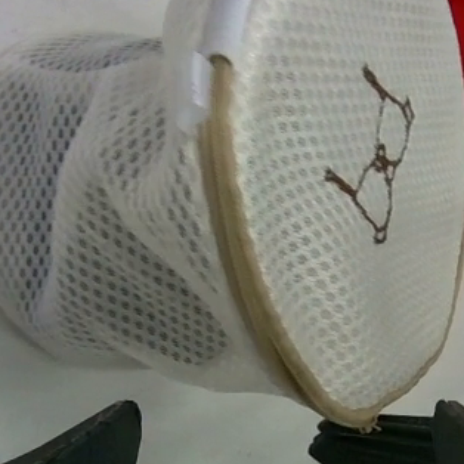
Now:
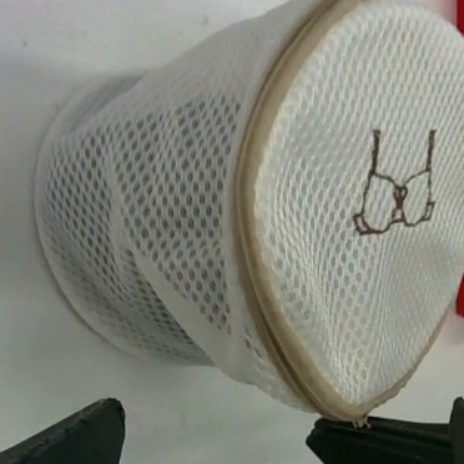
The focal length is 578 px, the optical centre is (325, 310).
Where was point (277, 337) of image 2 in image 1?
moved
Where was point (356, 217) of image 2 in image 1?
moved
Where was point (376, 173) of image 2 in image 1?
moved
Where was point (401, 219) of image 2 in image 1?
moved
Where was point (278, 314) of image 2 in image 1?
moved
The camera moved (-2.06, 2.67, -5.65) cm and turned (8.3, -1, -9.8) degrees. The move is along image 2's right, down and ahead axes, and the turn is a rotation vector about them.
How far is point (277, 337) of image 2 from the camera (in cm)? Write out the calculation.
Same point in image 1: it moved, so can't triangulate
Estimated depth ~ 19.2 cm
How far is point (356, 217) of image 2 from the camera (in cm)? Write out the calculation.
Same point in image 1: it moved, so can't triangulate
Estimated depth ~ 20.2 cm
